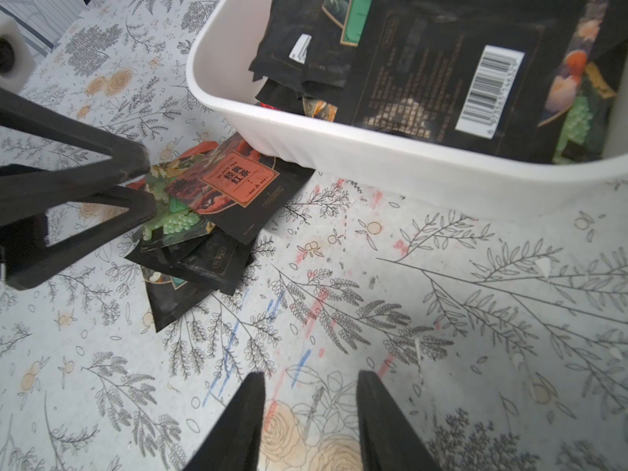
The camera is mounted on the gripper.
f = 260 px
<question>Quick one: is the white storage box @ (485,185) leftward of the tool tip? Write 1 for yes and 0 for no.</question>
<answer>0</answer>
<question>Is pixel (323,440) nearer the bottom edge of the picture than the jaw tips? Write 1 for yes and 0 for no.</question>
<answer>1</answer>
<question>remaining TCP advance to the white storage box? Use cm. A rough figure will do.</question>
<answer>4 cm</answer>
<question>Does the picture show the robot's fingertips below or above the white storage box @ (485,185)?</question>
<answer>below</answer>
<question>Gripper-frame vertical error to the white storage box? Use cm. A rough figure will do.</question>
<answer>6 cm up</answer>
